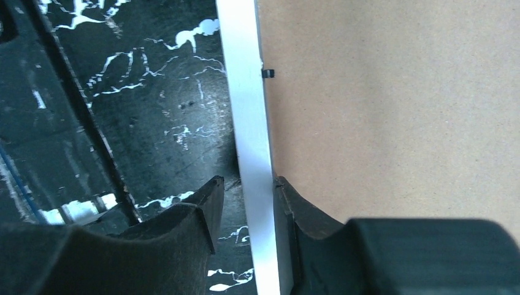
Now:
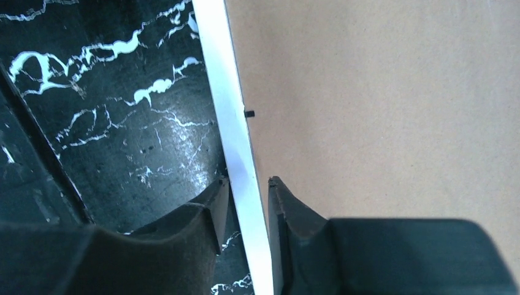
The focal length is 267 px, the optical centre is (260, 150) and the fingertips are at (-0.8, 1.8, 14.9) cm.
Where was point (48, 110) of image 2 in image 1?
[81, 49]
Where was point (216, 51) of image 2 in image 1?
out of view
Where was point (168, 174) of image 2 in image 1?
[208, 136]
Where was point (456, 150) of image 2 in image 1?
out of view
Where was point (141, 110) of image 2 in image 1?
[183, 57]
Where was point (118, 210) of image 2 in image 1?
[150, 173]
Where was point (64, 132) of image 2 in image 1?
[97, 77]
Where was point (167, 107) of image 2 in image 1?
[213, 55]
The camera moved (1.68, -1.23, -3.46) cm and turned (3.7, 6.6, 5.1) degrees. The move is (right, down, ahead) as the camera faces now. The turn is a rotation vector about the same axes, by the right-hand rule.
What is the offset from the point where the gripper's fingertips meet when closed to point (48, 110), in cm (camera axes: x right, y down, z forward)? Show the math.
Match in image 1: (81, 49)
Lens distortion: small
With the camera's turn undone = (81, 49) rotated by (-3.7, -6.6, -5.1) degrees = (29, 79)
Disparity in y = 79 - 110 = -31 px
Pixels from centre = 79 - 150 = -71 px
Depth = (focal length * move down - pixels from centre * move ahead) / disparity = (267 * (-1.23) - (-71) * (-3.46)) / (-31) = (-328.41 - 245.66) / (-31) = -574.07 / (-31) = 18.5 cm
Right of the camera ~ -14.9 cm
Down from the camera ~ -2.8 cm
Offset = (right, down, depth) - fingertips = (-14.9, -2.8, 18.5) - (-0.8, 1.8, 14.9) = (-14.1, -4.6, 3.6) cm
Between the fingers? no
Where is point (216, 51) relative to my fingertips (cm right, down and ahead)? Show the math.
Match in image 1: out of view, so can't triangulate
Depth by eye ~ 16.3 cm
Right of the camera = (x - centre x) * depth / focal length = (216 - 260) * 16.3 / 267 = -2.7 cm
Down from the camera = (y - centre y) * depth / focal length = (51 - 150) * 16.3 / 267 = -6.0 cm
Offset = (right, down, depth) - fingertips = (-2.7, -6.0, 16.3) - (-0.8, 1.8, 14.9) = (-1.9, -7.8, 1.4) cm
Between the fingers? no
